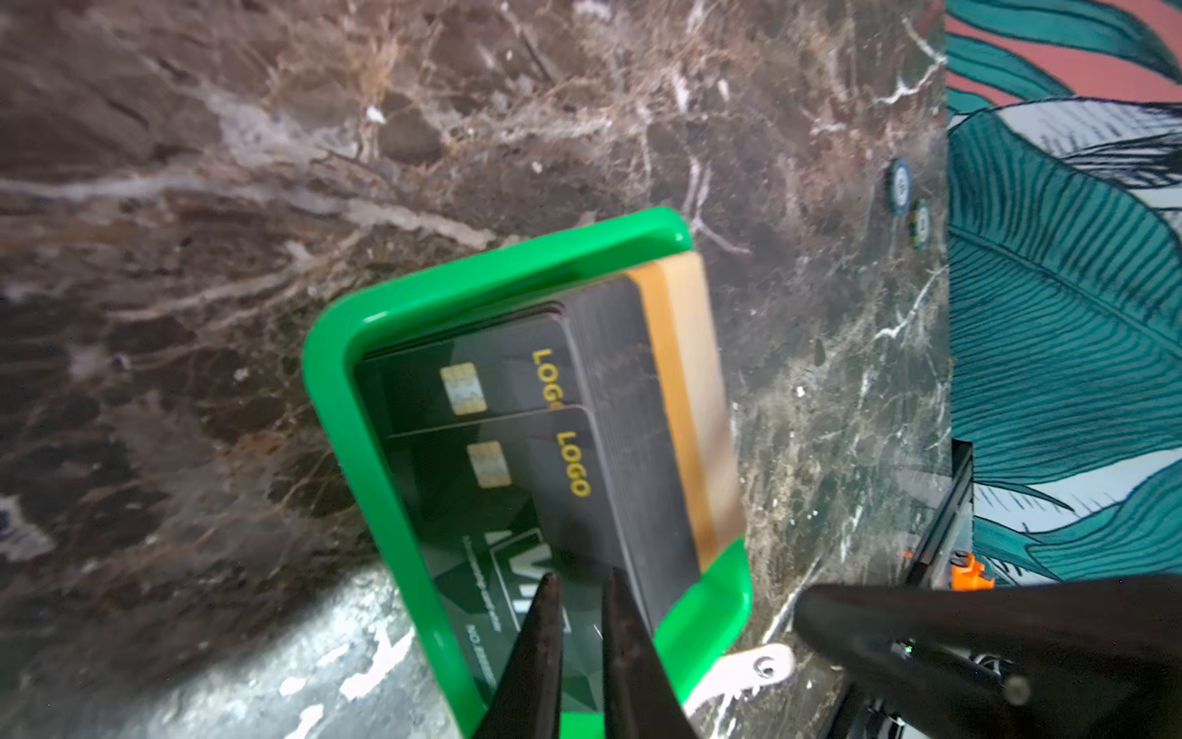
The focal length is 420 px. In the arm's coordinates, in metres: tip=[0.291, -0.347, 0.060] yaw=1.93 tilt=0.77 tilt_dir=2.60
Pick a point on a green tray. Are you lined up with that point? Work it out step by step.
Green tray: pixel (511, 256)
Spot straight below the gripper: (565, 588)
Error right in the image: about -0.016 m
Error up in the image: about 0.070 m
Image right, in the arm's axes = (cos(yaw), sin(yaw)) = (cos(1.93), sin(1.93)) = (-0.352, 0.936)
Image up, in the arm's axes = (-sin(yaw), cos(yaw)) = (-0.936, -0.352)
Move = error right * image right + error up * image up = -0.016 * (-0.352, 0.936) + 0.070 * (-0.936, -0.352) = (-0.060, -0.040) m
Target = tip + move = (0.291, -0.347) + (-0.060, -0.040) = (0.231, -0.387) m
Length of the move = sqrt((-0.060)^2 + (-0.040)^2) = 0.072 m
Lined up (within 0.02 m)? 0.072 >= 0.02, so no
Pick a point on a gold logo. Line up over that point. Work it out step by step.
Gold logo: pixel (543, 369)
Spot straight below the gripper: (565, 588)
Error right in the image: about -0.008 m
Error up in the image: about 0.049 m
Image right, in the arm's axes = (cos(yaw), sin(yaw)) = (cos(1.93), sin(1.93)) = (-0.352, 0.936)
Image up, in the arm's axes = (-sin(yaw), cos(yaw)) = (-0.936, -0.352)
Move = error right * image right + error up * image up = -0.008 * (-0.352, 0.936) + 0.049 * (-0.936, -0.352) = (-0.043, -0.025) m
Target = tip + move = (0.291, -0.347) + (-0.043, -0.025) = (0.248, -0.372) m
Length of the move = sqrt((-0.043)^2 + (-0.025)^2) = 0.050 m
Lined up before the move (within 0.02 m)? 0.050 >= 0.02, so no
